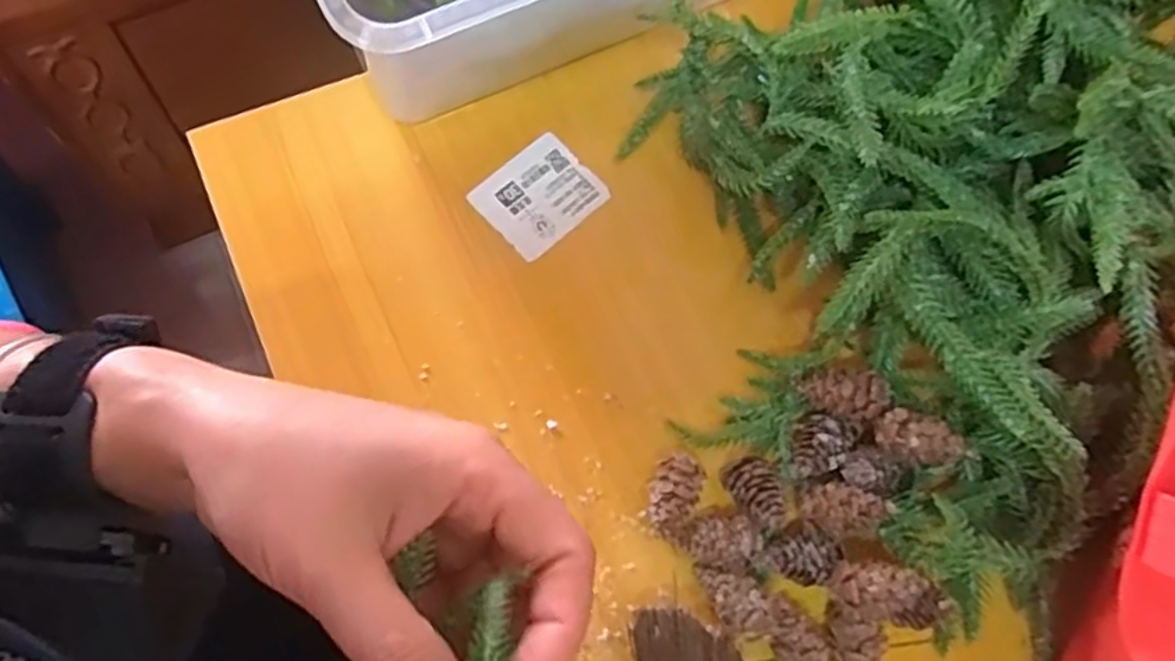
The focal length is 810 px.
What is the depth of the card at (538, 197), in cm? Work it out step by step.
Edge pixels: (494, 229), (579, 159)
Physical size ≈ 5.6 cm
Size in pixels = √((579 − 494)² + (229 − 159)²) = 110 px
Depth = focal length × physical size / size in pixels = 810 × 5.6 / 110 = 41.2 cm
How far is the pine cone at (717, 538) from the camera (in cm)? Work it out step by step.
Edge pixels: (686, 543), (756, 543)
Physical size ≈ 3.0 cm
Size in pixels = 756 − 686 = 70 px
Depth = focal length × physical size / size in pixels = 810 × 3.0 / 70 = 34.7 cm
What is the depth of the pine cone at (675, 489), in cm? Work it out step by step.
Edge pixels: (690, 455), (657, 532)
Physical size ≈ 3.7 cm
Size in pixels = √((690 − 657)² + (532 − 455)²) = 84 px
Depth = focal length × physical size / size in pixels = 810 × 3.7 / 84 = 35.7 cm
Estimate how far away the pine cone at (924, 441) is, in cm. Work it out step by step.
Edge pixels: (872, 426), (964, 453)
Physical size ≈ 4.1 cm
Size in pixels = √((964 − 872)² + (453 − 426)²) = 96 px
Depth = focal length × physical size / size in pixels = 810 × 4.1 / 96 = 34.6 cm
